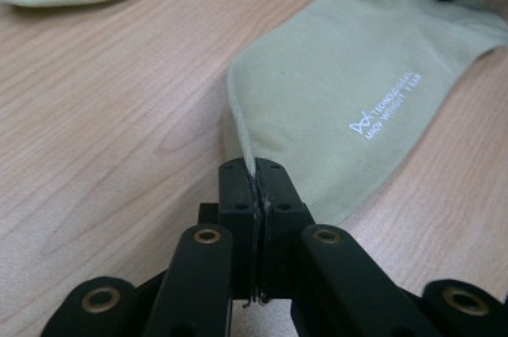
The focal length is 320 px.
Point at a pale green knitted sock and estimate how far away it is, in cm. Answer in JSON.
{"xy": [341, 82], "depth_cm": 12.8}
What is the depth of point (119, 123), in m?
0.120
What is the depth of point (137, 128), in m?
0.120
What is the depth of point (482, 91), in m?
0.151
